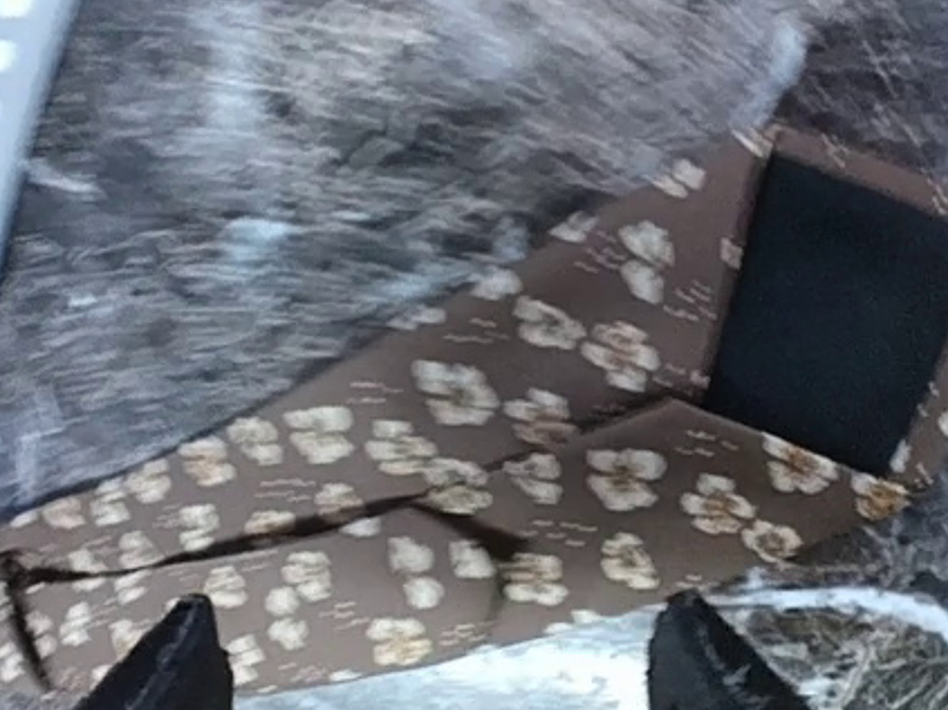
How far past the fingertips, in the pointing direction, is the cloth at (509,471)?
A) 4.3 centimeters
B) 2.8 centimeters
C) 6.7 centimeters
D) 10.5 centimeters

A)

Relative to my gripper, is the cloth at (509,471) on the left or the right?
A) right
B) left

A)

